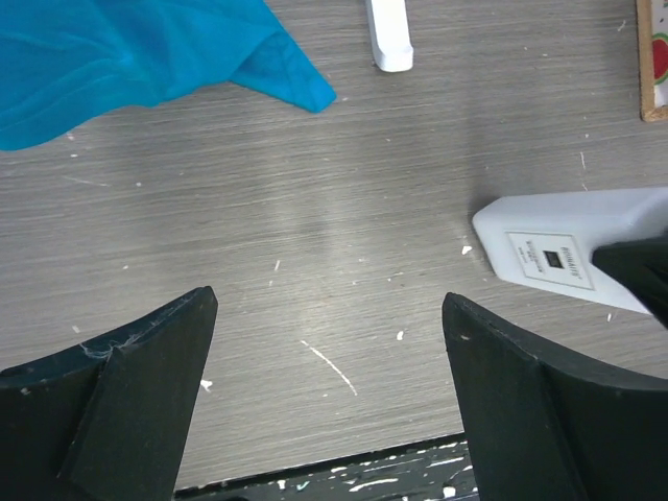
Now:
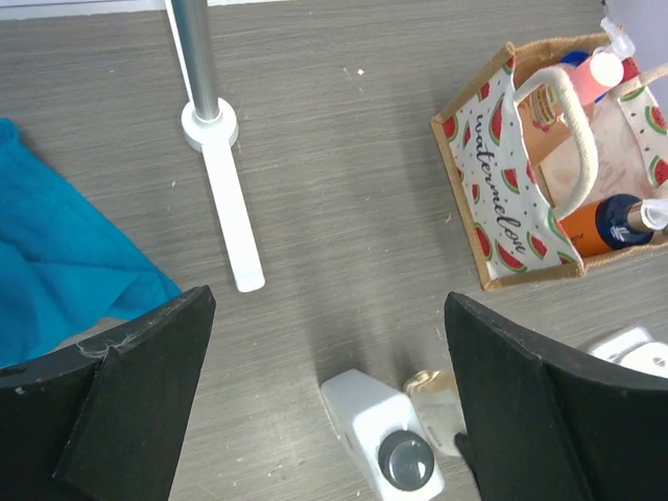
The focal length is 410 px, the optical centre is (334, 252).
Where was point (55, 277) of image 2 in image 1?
[180, 17]
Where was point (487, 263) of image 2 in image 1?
[656, 87]
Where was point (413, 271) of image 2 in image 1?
[570, 85]
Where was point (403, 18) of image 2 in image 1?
out of view
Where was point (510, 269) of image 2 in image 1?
out of view
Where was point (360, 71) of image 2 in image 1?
out of view
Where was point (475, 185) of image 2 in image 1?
out of view
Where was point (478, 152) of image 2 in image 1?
out of view
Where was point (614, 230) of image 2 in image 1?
out of view
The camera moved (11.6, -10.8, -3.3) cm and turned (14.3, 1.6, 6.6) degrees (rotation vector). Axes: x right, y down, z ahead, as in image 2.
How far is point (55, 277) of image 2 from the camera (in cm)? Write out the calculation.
Same point in image 1: (180, 17)
Lens distortion: small
Without the rotation = (180, 17) rotated by (-14.3, -1.6, -6.6) degrees = (164, 154)
Parallax in y = 154 - 277 = -123 px
Pixels from centre = 154 - 252 = -98 px
Depth = (focal length · move down - pixels from centre · move ahead) / parallax = (410 · (-10.8) - (-98) · (-3.3)) / (-123) = (-4428 - 323.4) / (-123) = -4751.4 / (-123) = 38.6 cm
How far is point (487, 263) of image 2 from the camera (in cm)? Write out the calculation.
Same point in image 1: (656, 87)
Lens distortion: small
Without the rotation = (656, 87) rotated by (-14.3, -1.6, -6.6) degrees = (602, 168)
Parallax in x = 602 - 487 = 115 px
Pixels from centre = 602 - 334 = 268 px
Depth = (focal length · move right - pixels from centre · move ahead) / parallax = (410 · 11.6 - 268 · (-3.3)) / 115 = (4756 - (-884.4)) / 115 = 5640.4 / 115 = 49.0 cm
